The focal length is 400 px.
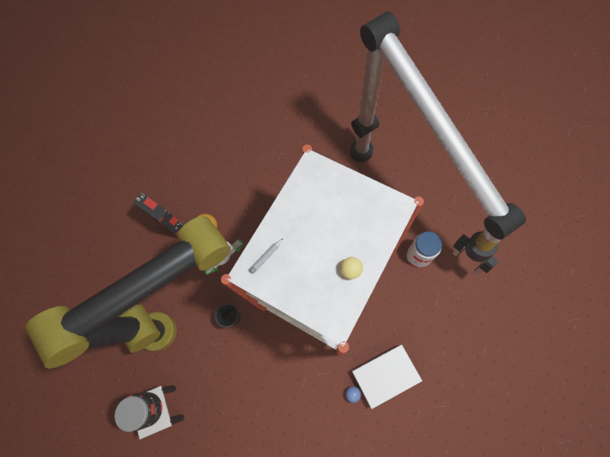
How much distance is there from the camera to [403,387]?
1.11m

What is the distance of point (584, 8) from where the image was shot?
4.971 ft

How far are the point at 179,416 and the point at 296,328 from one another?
1.333ft

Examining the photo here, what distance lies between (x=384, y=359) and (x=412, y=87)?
2.366 feet

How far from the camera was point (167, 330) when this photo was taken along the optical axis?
47.65 inches

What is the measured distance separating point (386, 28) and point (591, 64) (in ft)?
3.45

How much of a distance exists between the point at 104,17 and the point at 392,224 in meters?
1.56

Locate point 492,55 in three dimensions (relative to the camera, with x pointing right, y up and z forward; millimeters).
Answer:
(684, 634, 1478)

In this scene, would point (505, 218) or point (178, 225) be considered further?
point (178, 225)

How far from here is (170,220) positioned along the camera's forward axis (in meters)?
1.21

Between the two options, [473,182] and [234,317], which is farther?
[234,317]

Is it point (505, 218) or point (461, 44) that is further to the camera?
point (461, 44)

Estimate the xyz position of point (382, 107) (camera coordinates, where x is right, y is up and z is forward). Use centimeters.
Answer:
(27.6, 43.3, 144.1)

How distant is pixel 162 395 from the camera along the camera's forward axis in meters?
1.09

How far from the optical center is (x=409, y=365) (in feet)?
3.69

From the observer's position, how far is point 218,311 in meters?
1.18

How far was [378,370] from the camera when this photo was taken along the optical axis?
1125 mm
